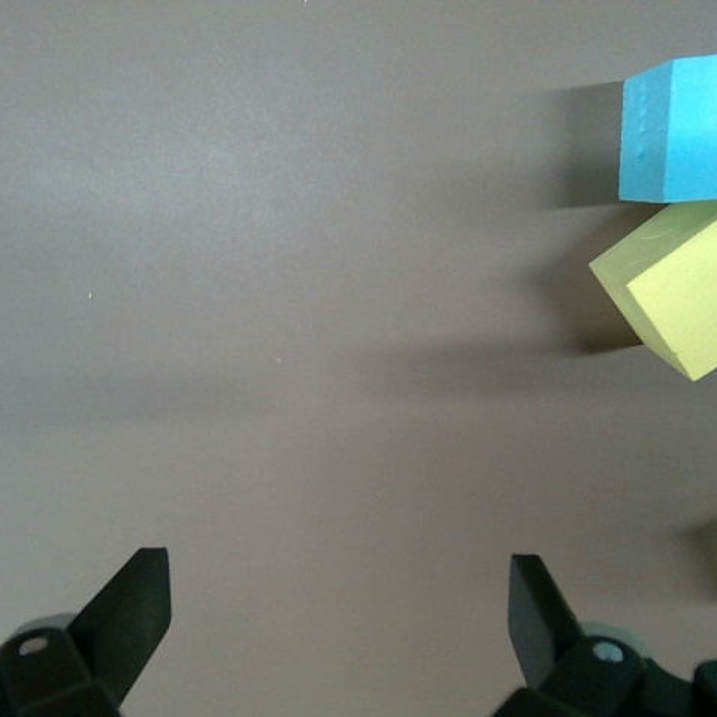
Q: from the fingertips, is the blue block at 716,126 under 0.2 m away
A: Nope.
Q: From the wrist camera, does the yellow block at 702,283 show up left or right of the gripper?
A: Right.
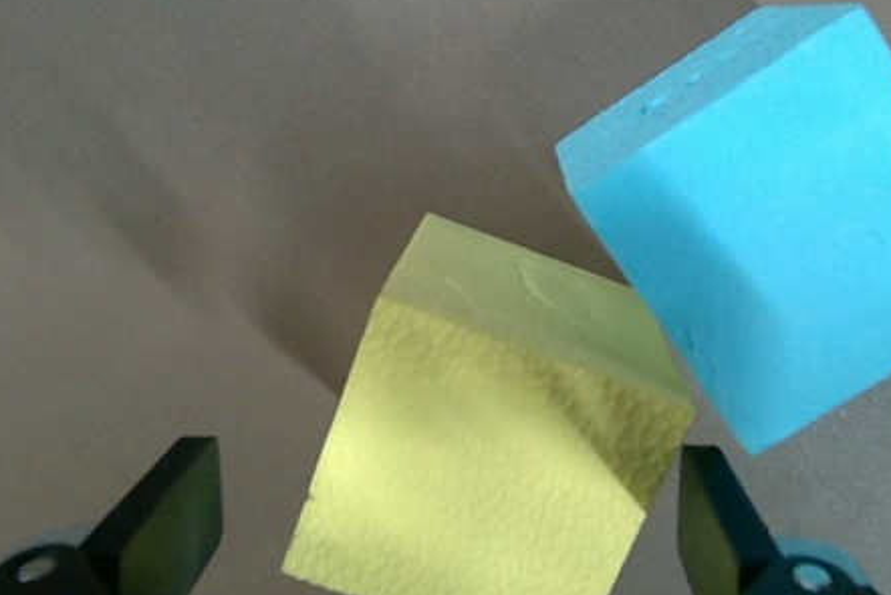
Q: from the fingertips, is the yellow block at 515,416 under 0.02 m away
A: Nope.
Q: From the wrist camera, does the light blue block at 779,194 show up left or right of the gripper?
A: Right.
